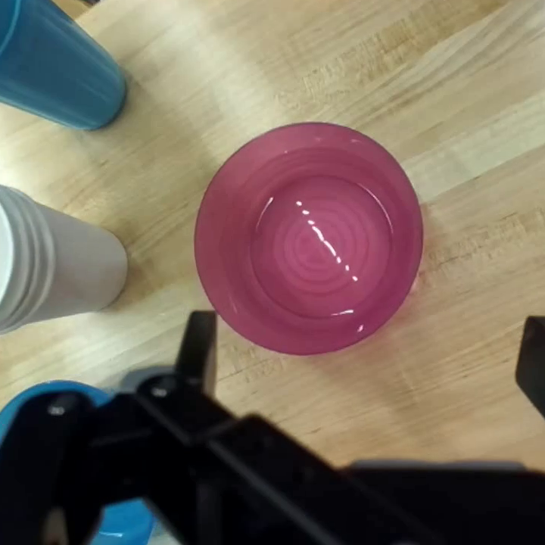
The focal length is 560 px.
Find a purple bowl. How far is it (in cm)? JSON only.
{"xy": [310, 238], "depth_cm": 32.2}
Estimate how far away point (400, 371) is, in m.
0.304
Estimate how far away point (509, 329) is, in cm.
28.9
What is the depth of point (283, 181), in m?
0.323
